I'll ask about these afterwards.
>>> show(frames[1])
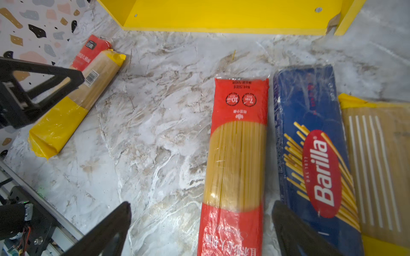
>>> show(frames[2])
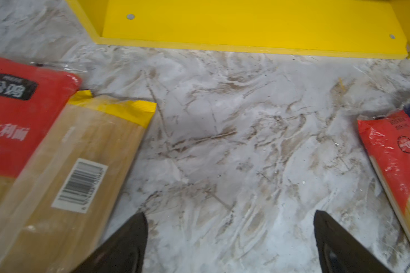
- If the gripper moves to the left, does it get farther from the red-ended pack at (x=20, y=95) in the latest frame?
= No
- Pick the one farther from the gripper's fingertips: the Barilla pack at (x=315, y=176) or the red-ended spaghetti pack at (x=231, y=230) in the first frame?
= Barilla pack
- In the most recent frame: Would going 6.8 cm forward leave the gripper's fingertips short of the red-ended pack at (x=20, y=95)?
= Yes
